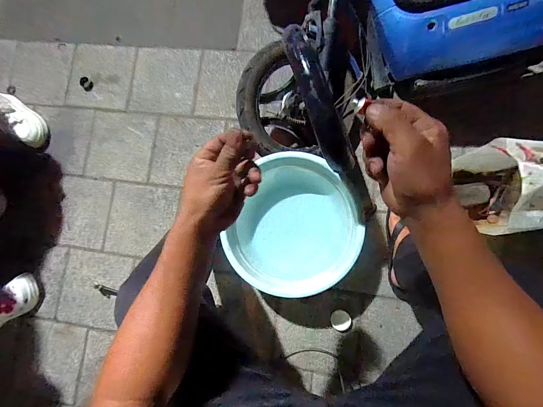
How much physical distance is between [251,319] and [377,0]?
0.920m

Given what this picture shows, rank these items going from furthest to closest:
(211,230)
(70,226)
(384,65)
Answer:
(70,226)
(384,65)
(211,230)

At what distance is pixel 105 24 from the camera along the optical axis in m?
1.114

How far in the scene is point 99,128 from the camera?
38.87 inches

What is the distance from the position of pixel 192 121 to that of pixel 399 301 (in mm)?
877

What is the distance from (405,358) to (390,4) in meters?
0.735

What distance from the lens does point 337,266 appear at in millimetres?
735

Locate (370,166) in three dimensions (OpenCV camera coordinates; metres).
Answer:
(0.116, -0.043, 0.319)

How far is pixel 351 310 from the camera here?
0.815 m

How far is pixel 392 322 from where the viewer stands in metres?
0.804

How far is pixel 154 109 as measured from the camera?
3.139 ft

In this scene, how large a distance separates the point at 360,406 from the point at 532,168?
534 millimetres

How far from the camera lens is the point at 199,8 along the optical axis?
98.3 centimetres

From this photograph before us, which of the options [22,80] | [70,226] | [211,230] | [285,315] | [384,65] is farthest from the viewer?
[22,80]

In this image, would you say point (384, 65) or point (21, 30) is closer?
point (384, 65)

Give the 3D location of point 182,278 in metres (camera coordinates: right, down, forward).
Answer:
(-0.113, 0.095, 0.344)

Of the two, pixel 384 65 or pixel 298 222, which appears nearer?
pixel 384 65

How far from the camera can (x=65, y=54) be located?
102.3 centimetres

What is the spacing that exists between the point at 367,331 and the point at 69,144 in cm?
117.5

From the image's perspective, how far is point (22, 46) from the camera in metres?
1.086

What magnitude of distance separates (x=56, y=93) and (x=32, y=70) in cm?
16.6

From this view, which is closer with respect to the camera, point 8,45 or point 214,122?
point 214,122

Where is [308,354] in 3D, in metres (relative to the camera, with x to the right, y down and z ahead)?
(0.111, 0.457, 0.828)
